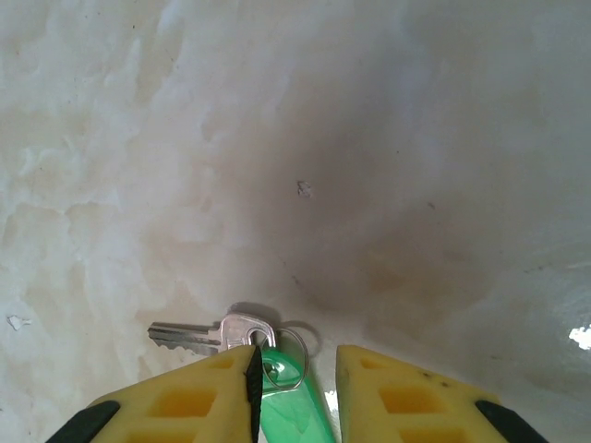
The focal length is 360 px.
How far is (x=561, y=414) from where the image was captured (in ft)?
0.28

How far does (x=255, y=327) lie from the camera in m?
0.11

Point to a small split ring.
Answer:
[303, 345]

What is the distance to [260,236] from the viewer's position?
4.34 inches

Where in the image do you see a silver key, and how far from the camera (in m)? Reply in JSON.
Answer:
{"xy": [198, 334], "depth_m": 0.124}

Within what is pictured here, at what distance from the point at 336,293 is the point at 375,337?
0.052 ft

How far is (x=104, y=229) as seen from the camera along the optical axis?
0.14 meters

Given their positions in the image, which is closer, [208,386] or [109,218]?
[208,386]

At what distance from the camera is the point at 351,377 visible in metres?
0.07

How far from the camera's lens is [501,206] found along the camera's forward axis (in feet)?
0.28

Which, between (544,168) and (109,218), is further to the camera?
(109,218)

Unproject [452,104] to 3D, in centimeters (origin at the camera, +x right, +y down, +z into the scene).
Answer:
(3.7, -2.9, 8.6)

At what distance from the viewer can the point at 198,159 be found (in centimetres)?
11.5

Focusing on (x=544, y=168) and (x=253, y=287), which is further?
(x=253, y=287)

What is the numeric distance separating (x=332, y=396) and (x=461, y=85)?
3.60 inches

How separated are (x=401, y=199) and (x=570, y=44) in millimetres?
48

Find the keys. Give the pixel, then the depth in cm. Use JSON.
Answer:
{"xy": [291, 411], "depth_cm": 11.0}

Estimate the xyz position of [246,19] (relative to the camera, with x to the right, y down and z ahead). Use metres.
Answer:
(-0.014, -0.059, 0.103)

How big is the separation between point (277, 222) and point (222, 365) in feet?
0.14

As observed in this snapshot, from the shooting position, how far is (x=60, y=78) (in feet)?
0.44
